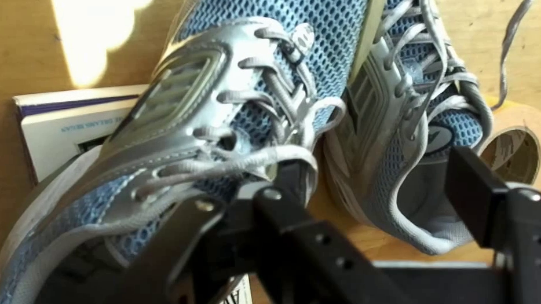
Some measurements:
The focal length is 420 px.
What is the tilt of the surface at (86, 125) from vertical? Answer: 87 deg.
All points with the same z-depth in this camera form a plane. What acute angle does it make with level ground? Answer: 27 deg.
